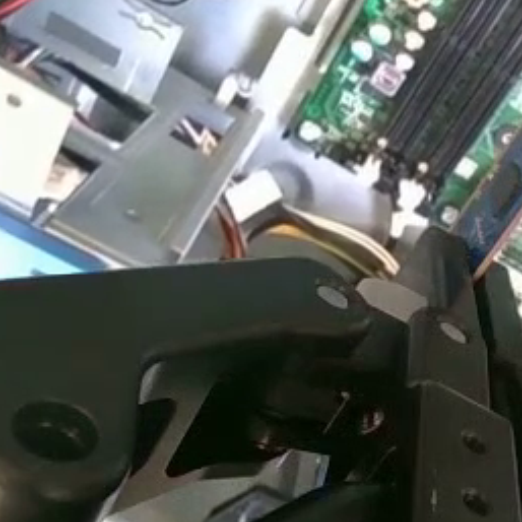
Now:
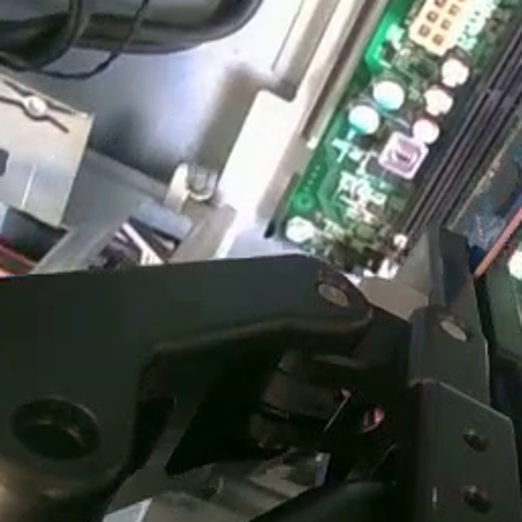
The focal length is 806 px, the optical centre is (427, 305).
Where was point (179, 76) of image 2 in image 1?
[232, 12]
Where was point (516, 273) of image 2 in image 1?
[464, 175]
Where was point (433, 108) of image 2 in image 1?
[410, 45]
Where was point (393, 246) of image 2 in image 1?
[376, 146]
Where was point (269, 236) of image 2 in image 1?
[285, 137]
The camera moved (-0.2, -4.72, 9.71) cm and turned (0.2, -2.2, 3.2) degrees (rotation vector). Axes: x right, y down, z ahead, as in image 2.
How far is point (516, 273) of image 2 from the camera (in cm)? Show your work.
Match in image 1: (464, 175)
Lens distortion: small
Without the rotation = (464, 175) rotated by (-0.2, 2.2, -3.2) degrees = (488, 175)
Disparity in y = 175 - 273 = -98 px
Pixels from centre = 175 - 305 = -130 px
Depth = (focal length · move down - pixels from centre · move ahead) / disparity = (806 · (-4.72) - (-130) · 9.71) / (-98) = (-3804.32 - (-1262.3)) / (-98) = -2542.02 / (-98) = 25.9 cm
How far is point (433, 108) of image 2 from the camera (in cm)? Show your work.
Match in image 1: (410, 45)
Lens distortion: small
Without the rotation = (410, 45) rotated by (-0.2, 2.2, -3.2) degrees = (427, 49)
Disparity in y = 49 - 108 = -59 px
Pixels from centre = 49 - 305 = -256 px
Depth = (focal length · move down - pixels from centre · move ahead) / disparity = (806 · (-4.72) - (-256) · 9.71) / (-59) = (-3804.32 - (-2485.76)) / (-59) = -1318.56 / (-59) = 22.3 cm
